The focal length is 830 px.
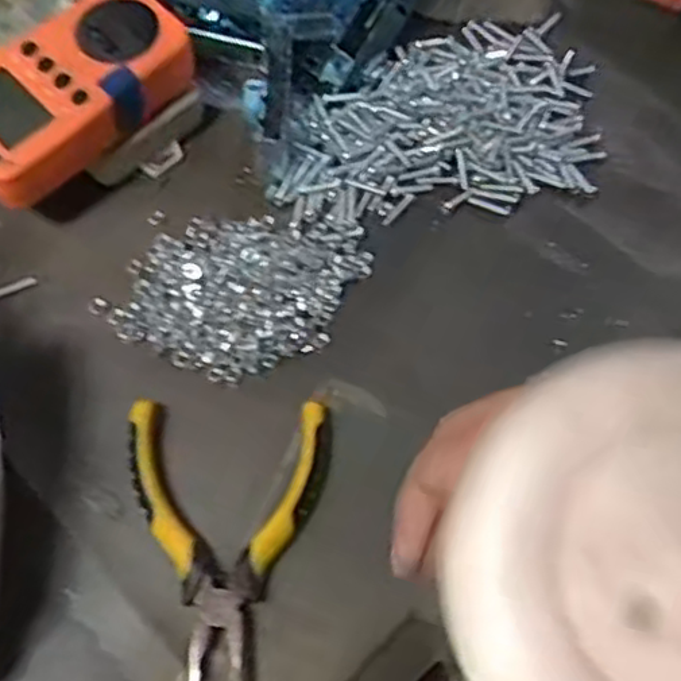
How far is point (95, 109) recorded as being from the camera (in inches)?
16.00

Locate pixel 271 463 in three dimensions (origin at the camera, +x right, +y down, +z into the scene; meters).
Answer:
(-0.034, 0.060, 0.407)

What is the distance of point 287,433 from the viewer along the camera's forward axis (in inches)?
16.17

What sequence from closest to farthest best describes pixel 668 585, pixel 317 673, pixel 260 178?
pixel 668 585, pixel 317 673, pixel 260 178

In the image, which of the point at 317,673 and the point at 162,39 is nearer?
the point at 317,673

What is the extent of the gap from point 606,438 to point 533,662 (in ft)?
0.125

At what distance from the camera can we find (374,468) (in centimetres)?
39.9

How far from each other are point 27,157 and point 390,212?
0.190 meters

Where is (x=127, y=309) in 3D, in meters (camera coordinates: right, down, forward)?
(-0.111, -0.016, 0.429)

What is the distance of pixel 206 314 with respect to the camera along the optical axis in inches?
16.57

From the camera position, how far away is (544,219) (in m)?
0.467

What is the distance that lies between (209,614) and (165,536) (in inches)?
1.60

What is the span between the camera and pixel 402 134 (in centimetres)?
46.7

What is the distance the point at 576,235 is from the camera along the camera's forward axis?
46.6cm

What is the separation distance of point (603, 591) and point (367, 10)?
0.447 meters

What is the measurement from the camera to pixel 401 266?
450 mm

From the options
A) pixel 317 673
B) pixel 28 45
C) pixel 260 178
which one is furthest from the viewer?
pixel 260 178

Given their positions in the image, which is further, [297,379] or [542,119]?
[542,119]

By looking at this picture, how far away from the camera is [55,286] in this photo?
1.415ft

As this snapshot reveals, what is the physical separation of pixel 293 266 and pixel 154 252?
0.248 feet

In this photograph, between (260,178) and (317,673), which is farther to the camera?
(260,178)

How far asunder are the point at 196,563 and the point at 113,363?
113mm

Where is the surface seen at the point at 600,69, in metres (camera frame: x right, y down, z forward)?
(0.154, -0.161, 0.505)
